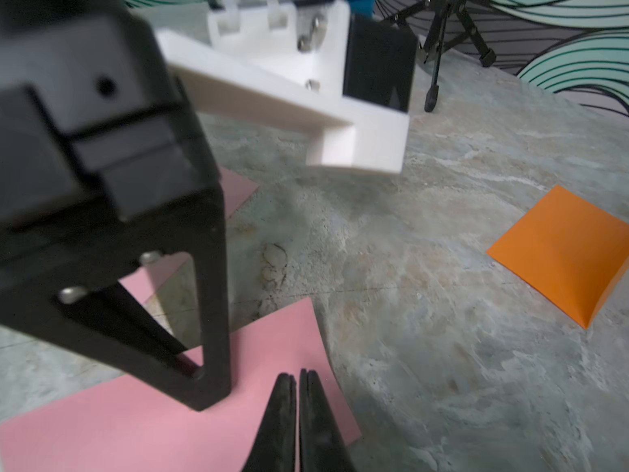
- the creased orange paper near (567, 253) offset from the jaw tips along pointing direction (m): 0.096
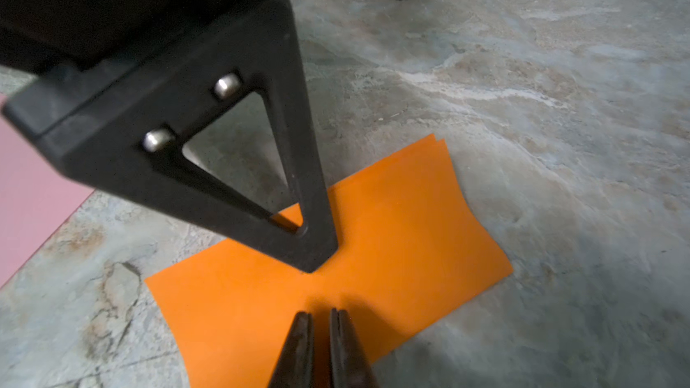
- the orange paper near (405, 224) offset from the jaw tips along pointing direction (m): 0.028
